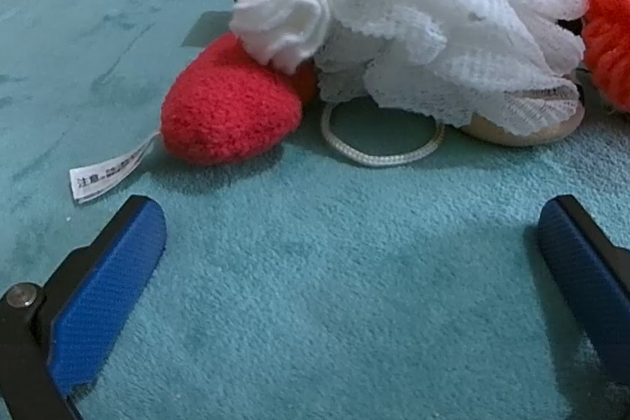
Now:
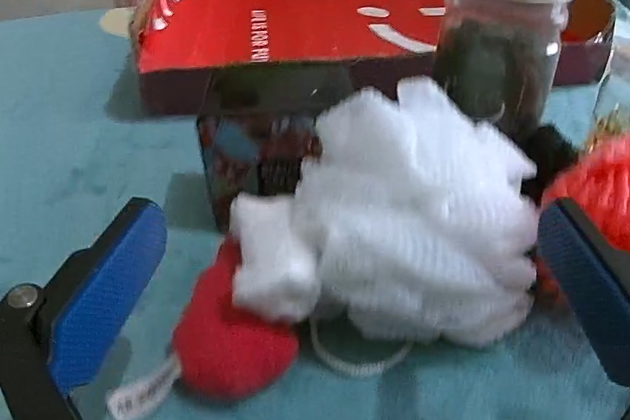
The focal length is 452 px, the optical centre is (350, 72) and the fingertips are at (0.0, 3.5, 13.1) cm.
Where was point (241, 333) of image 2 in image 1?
[233, 74]
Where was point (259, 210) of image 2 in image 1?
out of view
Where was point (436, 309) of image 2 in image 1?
[464, 55]
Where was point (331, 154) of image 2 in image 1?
out of view
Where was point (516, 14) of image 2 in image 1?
out of view
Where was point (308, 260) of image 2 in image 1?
out of view
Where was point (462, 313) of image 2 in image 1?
[496, 70]
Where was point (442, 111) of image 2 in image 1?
out of view
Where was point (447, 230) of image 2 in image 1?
out of view
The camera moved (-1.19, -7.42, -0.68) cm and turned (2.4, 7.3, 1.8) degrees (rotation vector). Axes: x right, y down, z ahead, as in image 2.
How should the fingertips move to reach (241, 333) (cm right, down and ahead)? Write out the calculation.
Match in image 1: (233, 74)
Lens distortion: too large to triangulate
Estimated depth ≈ 12.0 cm
Right of the camera ≈ -3.4 cm
Down from the camera ≈ 8.1 cm
Offset = (right, down, depth) - fingertips = (-3.4, 8.1, 12.0) - (0.0, 3.5, 13.1) = (-3.4, 4.6, -1.1) cm
Is that point where the fingertips would close? no
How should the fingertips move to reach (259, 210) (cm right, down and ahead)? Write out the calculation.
Match in image 1: out of view, so can't triangulate
Estimated depth ≈ 14.2 cm
Right of the camera ≈ -3.0 cm
Down from the camera ≈ 4.5 cm
Offset = (right, down, depth) - fingertips = (-3.0, 4.5, 14.2) - (0.0, 3.5, 13.1) = (-3.0, 1.0, 1.1) cm
Is that point where the fingertips would close? maybe
